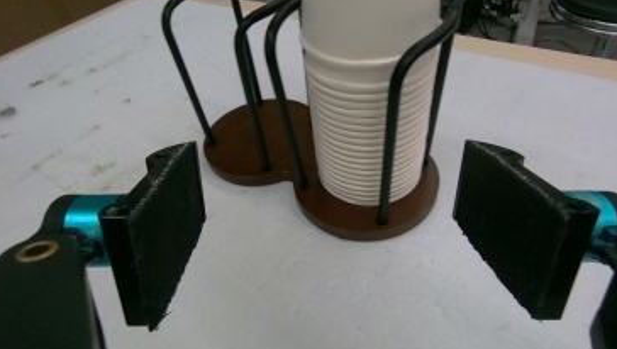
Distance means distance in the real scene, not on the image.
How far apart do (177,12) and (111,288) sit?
50.3cm

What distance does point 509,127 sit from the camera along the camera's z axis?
31.0cm

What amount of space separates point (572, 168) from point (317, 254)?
197mm

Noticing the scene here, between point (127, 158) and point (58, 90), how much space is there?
0.209 m

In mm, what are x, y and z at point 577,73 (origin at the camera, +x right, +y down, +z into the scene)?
(253, -95, 354)

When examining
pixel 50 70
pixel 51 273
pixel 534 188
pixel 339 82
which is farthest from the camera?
pixel 50 70

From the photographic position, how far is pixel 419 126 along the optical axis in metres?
0.222

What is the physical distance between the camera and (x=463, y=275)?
0.731 feet

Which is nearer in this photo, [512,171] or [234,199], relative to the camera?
[512,171]

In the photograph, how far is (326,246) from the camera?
0.249 metres

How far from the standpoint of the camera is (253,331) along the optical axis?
21.3cm

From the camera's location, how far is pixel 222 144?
1.058 feet

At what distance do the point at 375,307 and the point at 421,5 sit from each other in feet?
0.531

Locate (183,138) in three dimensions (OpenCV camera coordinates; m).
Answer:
(-0.121, -0.035, 0.355)

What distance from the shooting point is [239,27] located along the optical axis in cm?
21.7

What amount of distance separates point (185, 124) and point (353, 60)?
239 mm

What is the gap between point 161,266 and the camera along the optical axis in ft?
0.267

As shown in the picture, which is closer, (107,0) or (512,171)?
(512,171)

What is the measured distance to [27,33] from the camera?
1651mm

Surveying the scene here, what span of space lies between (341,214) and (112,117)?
29.2cm

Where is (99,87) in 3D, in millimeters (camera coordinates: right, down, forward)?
(-261, -109, 453)

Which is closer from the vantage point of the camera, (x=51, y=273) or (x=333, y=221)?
(x=51, y=273)

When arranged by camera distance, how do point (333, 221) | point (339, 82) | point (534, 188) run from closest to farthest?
point (534, 188), point (339, 82), point (333, 221)
